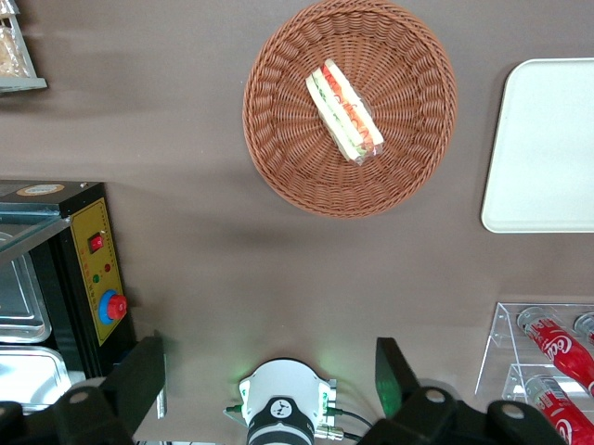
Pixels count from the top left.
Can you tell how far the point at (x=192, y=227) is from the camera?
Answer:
24.6in
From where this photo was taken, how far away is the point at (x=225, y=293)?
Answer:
26.6in
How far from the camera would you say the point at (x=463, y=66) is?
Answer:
20.3in
